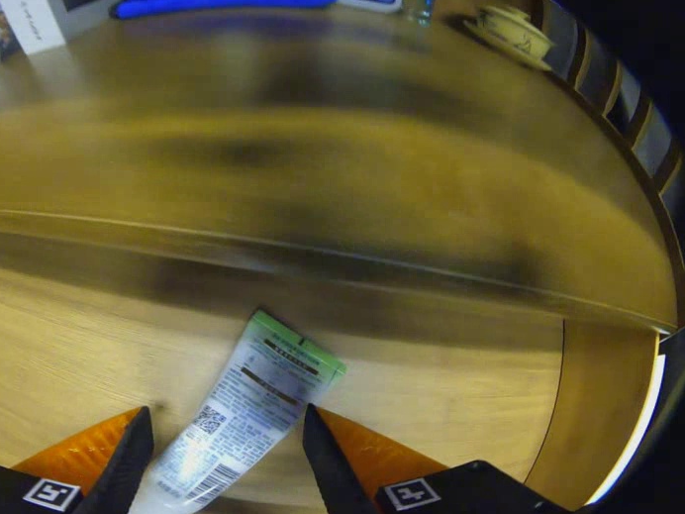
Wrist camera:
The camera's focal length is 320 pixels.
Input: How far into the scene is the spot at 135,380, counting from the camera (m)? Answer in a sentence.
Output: Along the camera's viewing axis, the spot at 135,380 is 0.137 metres out.
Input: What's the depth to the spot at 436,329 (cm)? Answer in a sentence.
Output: The spot at 436,329 sits 19.4 centimetres from the camera.
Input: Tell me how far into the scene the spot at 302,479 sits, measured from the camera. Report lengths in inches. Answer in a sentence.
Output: The distance between the lens and the spot at 302,479 is 5.4 inches.
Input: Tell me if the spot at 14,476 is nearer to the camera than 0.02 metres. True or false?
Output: False.
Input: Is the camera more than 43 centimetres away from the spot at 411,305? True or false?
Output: False.
